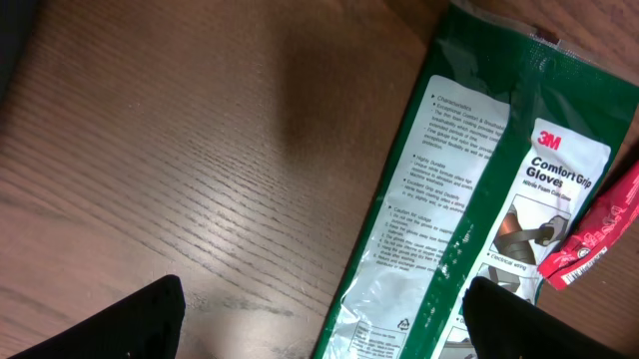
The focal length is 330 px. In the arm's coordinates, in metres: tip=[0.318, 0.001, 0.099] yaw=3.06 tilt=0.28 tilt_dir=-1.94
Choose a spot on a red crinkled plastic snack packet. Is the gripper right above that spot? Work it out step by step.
Red crinkled plastic snack packet: at (611, 215)
Spot straight below the gripper: (306, 200)
Error right in the picture: about 0.190 m
Error up in the picture: about -0.008 m
Picture right, in the arm's axes = (cos(yaw), sin(yaw)) = (cos(3.06), sin(3.06)) = (-0.997, 0.082)
Picture up, in the arm's axes = (-sin(yaw), cos(yaw)) = (-0.082, -0.997)
Move = error right * picture right + error up * picture up = 0.190 * (-0.997, 0.082) + (-0.008) * (-0.082, -0.997) = (-0.189, 0.024) m
Goal = tip + move = (0.318, 0.001) + (-0.189, 0.024) = (0.129, 0.025) m
Distance to move = sqrt((-0.189)^2 + 0.024^2) = 0.191 m
Lined up (within 0.02 m)? 0.191 >= 0.02, so no
